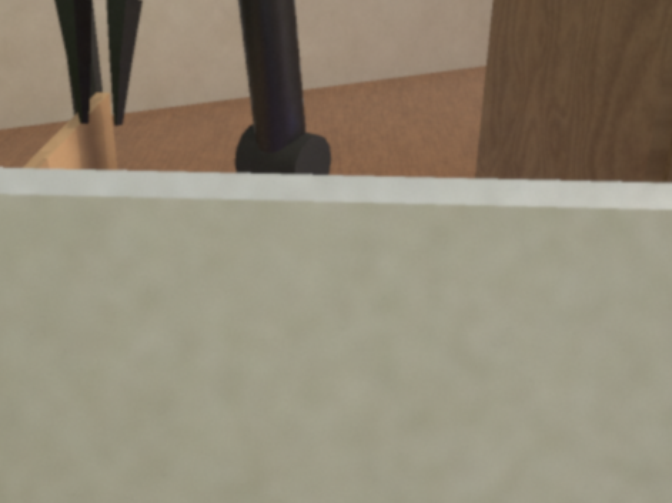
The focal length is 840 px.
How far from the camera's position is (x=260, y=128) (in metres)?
1.090

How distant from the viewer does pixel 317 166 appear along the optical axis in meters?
1.127

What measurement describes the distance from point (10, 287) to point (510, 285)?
0.476 feet

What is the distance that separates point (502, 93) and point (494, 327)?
33.4 cm

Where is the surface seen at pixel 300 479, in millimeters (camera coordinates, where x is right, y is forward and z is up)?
(-12, 275, -75)

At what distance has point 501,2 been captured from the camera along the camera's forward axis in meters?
0.558

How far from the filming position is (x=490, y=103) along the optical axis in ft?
1.941

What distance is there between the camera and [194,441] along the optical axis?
0.882 ft

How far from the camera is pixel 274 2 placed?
0.993m

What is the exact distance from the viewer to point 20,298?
9.71 inches

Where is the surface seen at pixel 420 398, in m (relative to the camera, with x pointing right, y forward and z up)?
(0.026, 0.260, -0.046)

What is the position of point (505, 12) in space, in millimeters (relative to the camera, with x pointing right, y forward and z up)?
(110, 545, 155)

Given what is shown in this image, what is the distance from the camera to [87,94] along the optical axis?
0.849 meters

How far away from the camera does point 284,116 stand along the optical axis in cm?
107.2
